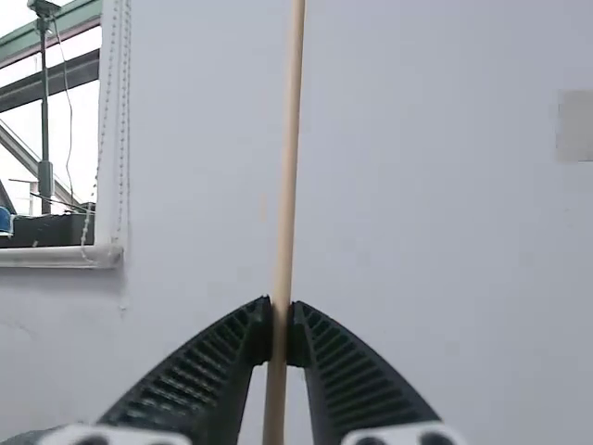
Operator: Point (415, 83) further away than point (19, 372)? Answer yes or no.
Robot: No
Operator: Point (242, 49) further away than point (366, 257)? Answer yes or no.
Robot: Yes
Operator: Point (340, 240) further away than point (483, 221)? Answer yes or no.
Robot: Yes
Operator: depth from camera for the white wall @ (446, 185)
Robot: 0.38 meters
